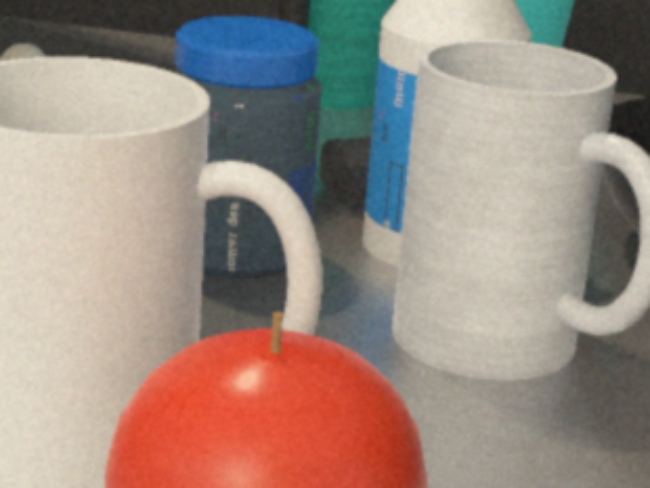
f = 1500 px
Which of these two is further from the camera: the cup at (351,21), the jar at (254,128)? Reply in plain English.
Of the cup at (351,21) and the jar at (254,128), the one farther from the camera is the cup.
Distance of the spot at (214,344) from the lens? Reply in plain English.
The spot at (214,344) lies at roughly 38.0 cm from the camera.
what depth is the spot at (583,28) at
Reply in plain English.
Along the camera's viewing axis, the spot at (583,28) is 106.8 cm out.
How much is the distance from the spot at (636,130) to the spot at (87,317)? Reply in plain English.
Measured in 3D, the distance from the spot at (636,130) to the spot at (87,317) is 35.1 cm.
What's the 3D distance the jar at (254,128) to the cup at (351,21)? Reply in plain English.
Between the jar at (254,128) and the cup at (351,21), the distance is 23.9 cm.
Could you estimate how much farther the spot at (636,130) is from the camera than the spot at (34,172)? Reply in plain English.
Along the optical axis, the spot at (636,130) is offset behind the spot at (34,172) by 28.9 cm.
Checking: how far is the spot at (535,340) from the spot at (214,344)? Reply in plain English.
The spot at (214,344) lies at a distance from the spot at (535,340) of about 18.5 cm.
